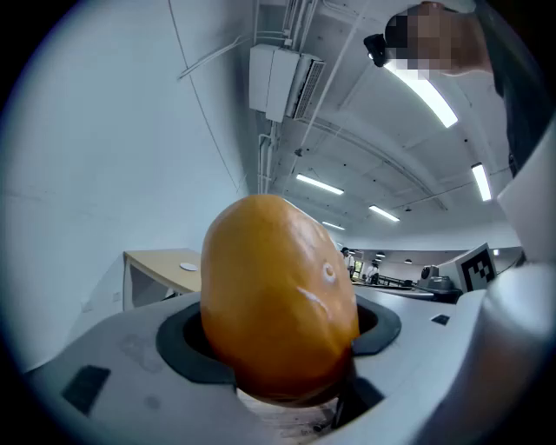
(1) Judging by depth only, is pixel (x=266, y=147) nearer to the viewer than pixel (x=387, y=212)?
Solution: Yep.
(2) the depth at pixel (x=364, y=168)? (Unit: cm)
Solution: 278 centimeters.
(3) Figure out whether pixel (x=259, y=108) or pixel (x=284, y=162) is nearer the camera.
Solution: Pixel (x=259, y=108).
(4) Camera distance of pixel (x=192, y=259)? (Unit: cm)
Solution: 115 centimeters.
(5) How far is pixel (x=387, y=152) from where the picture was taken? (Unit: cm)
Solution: 185 centimeters.
